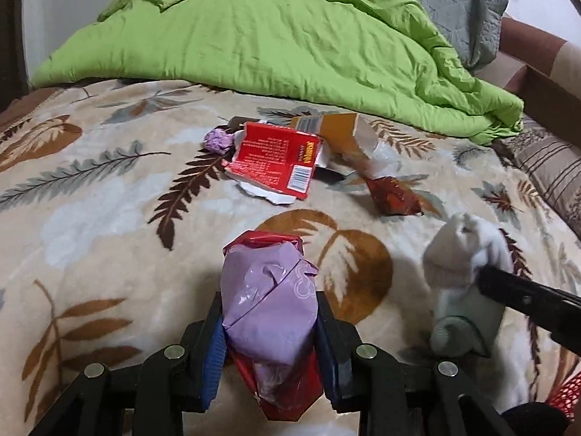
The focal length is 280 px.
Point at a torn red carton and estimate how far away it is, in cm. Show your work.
Pixel: (273, 157)
Edges: (239, 147), (314, 168)
Apparent span = sqrt((314 - 239)^2 + (168 - 147)^2) = 78 px
True span: about 8.0 cm
Distance = focal length * true span / apparent span = 280 * 8.0 / 78 = 28.7 cm
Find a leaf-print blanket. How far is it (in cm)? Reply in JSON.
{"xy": [72, 246], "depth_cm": 16.7}
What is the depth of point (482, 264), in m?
0.12
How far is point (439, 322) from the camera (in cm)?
13.9
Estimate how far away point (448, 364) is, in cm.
6.5
